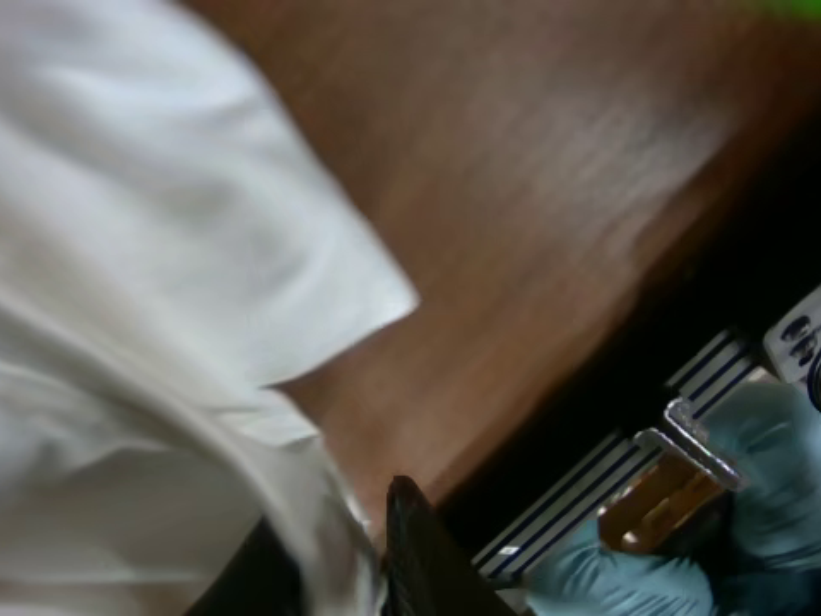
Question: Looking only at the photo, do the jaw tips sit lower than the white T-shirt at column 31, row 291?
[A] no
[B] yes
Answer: B

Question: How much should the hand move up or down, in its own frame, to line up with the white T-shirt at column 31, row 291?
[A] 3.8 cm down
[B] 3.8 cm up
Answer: B

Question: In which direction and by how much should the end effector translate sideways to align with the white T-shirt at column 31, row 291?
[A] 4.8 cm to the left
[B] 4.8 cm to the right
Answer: A

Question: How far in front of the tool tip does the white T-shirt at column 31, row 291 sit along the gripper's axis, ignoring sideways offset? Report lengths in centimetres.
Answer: 0.5 cm

